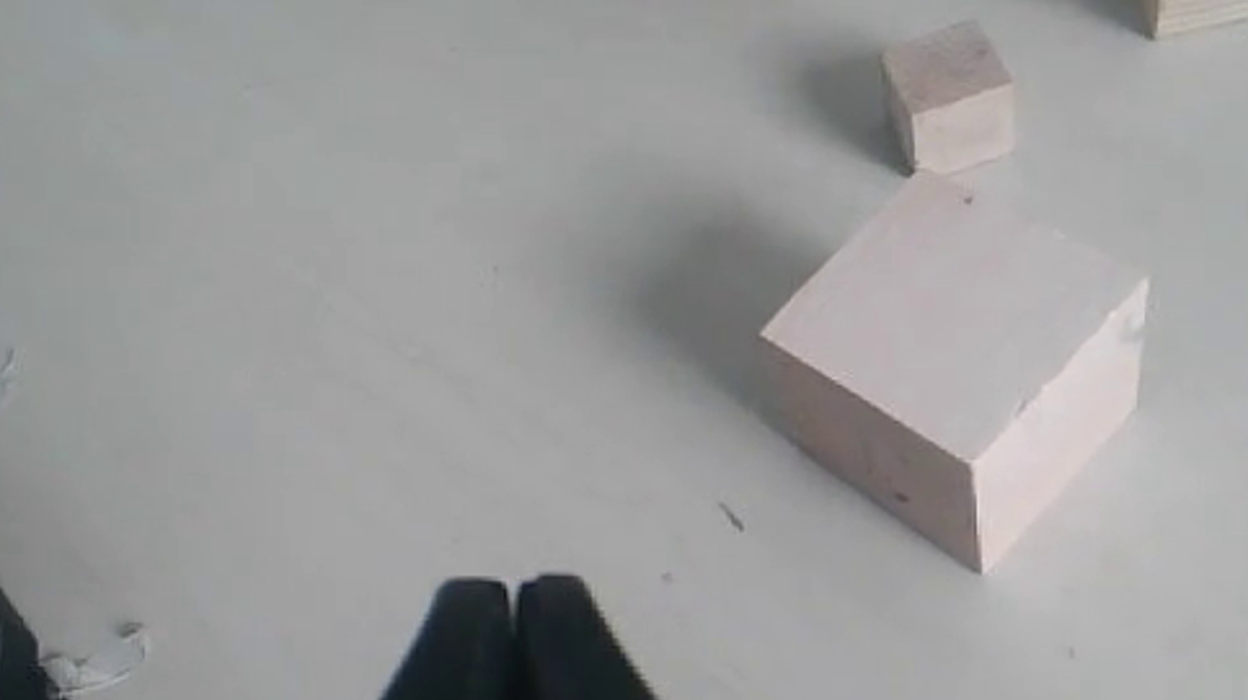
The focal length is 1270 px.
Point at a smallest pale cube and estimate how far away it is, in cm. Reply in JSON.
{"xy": [946, 78], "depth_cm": 48.9}
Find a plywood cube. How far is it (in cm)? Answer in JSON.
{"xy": [957, 355], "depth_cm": 37.7}
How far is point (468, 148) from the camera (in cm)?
61.2
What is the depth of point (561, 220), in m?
0.57
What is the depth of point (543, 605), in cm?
11.0
